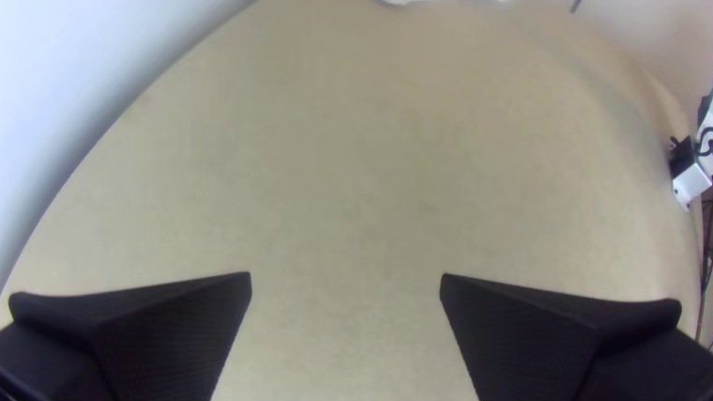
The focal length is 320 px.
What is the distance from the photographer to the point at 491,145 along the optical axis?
11.65 inches

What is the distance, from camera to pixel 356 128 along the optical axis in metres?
0.293

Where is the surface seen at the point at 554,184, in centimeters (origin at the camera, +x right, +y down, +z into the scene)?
(20.1, -1.6, 28.3)

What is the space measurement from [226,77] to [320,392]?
1.033 ft

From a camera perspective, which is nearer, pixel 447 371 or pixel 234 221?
pixel 447 371

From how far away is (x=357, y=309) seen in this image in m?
0.228

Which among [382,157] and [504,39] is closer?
[382,157]

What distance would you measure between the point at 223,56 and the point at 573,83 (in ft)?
1.501

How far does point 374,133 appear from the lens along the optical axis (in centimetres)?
29.1

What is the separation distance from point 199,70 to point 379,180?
9.52 inches

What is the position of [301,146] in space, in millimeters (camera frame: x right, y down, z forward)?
(-48, -47, 282)

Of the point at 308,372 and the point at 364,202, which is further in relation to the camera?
the point at 364,202

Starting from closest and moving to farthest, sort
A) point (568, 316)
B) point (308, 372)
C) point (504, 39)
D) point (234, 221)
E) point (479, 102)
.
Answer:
point (568, 316), point (308, 372), point (234, 221), point (479, 102), point (504, 39)

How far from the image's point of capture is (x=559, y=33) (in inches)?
16.08

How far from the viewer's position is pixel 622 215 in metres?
0.275

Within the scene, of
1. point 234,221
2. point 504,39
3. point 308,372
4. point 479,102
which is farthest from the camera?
point 504,39

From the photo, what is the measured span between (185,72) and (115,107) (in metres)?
0.254

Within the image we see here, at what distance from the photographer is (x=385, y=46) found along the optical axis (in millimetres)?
345

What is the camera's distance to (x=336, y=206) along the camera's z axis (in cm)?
26.0

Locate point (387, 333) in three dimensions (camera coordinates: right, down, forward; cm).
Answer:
(2.3, 9.7, 22.1)

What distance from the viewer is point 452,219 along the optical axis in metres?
0.261

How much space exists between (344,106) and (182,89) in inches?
7.19

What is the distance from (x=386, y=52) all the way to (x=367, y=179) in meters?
0.168
